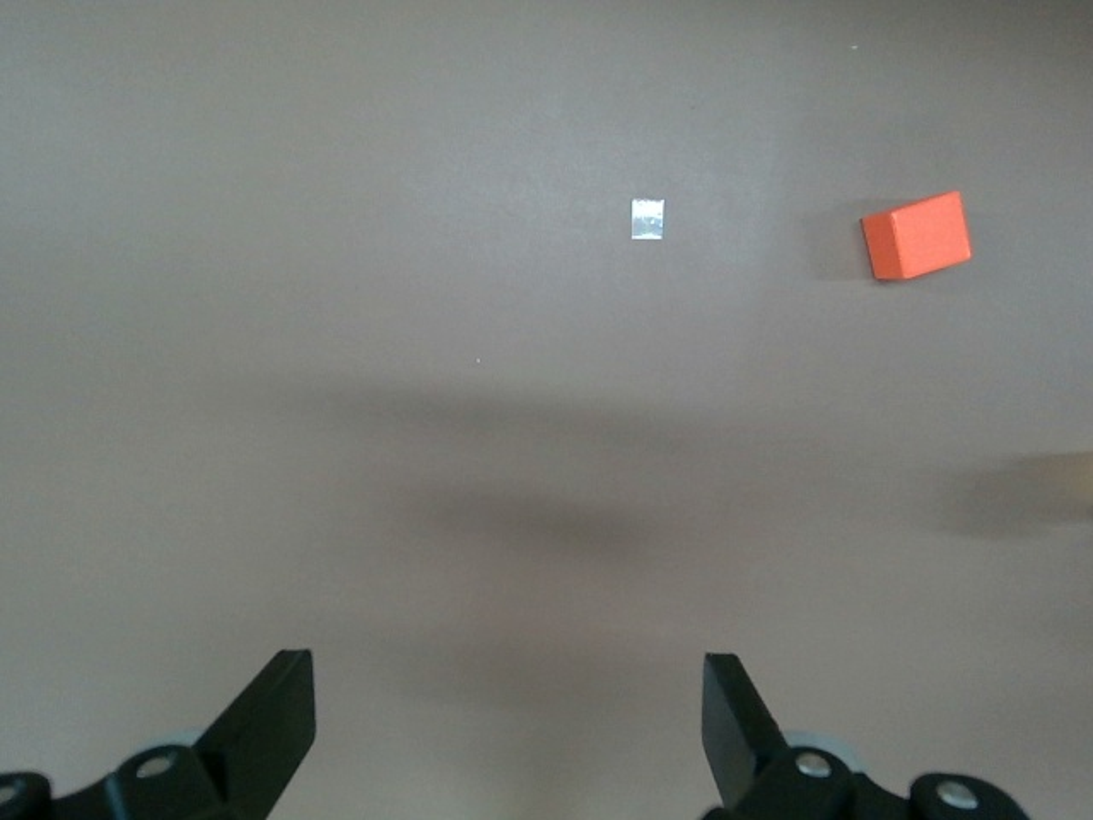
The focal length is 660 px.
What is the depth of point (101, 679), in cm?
60.9
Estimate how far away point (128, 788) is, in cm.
10.0
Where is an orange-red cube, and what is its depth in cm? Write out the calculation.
Position in the image: (916, 238)
Opposite edges: (908, 203), (928, 272)
Span in the image = √((928 − 908)² + (272 − 203)²) = 72 px
Physical span ≈ 5.1 cm
Distance = focal length × physical span ÷ span in the image = 660 × 5.1 ÷ 72 = 46.7 cm
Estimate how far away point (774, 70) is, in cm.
49.4
